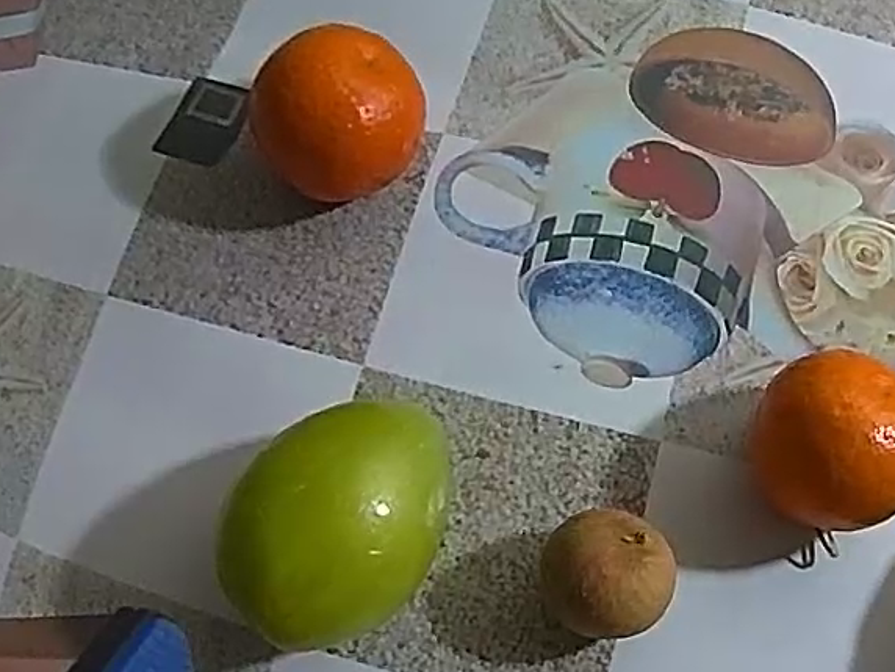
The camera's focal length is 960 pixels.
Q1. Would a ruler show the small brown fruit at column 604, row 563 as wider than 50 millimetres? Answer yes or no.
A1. no

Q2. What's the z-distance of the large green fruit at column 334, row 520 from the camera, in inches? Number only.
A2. 6.2

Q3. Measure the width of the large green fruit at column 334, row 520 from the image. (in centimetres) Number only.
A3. 3.7

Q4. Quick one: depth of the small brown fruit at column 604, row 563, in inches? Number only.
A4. 6.7

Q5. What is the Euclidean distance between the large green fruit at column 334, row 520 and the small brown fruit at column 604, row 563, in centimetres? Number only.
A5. 4.9

